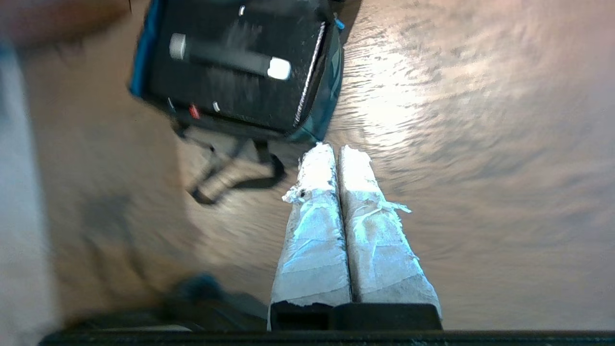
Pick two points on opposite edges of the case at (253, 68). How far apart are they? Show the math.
Physical size ≈ 32.9 cm
Edges: (134, 63), (342, 72)
Apparent size = √((342 − 134)² + (72 − 63)²) = 208 px
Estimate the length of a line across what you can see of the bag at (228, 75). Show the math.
Physical size ≈ 33.3 cm
Edges: (131, 75), (342, 75)
Apparent size = 342 − 131 = 211 px
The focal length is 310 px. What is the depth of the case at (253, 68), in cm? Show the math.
Distance from the camera = focal length × physical size / apparent size = 310 × 32.9 / 208 = 49.0 cm
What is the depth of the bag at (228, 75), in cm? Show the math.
Distance from the camera = focal length × physical size / apparent size = 310 × 33.3 / 211 = 48.9 cm
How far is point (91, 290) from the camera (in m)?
0.680
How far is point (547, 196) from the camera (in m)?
0.520
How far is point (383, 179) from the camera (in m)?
0.566
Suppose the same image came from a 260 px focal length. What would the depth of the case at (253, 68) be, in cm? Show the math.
Distance from the camera = focal length × physical size / apparent size = 260 × 32.9 / 208 = 41.1 cm
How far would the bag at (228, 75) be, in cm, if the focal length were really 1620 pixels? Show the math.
Distance from the camera = focal length × physical size / apparent size = 1620 × 33.3 / 211 = 255.7 cm
